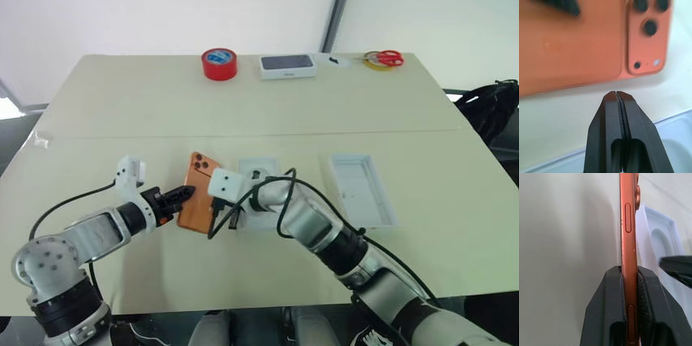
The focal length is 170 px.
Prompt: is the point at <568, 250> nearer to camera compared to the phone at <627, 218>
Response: no

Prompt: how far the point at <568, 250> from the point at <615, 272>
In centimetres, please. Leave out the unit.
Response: 7.3

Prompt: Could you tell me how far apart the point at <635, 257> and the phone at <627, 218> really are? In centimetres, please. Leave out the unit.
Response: 2.2

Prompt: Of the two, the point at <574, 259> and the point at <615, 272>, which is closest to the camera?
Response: point at <615, 272>

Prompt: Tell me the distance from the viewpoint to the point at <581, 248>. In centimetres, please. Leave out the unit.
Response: 15.4

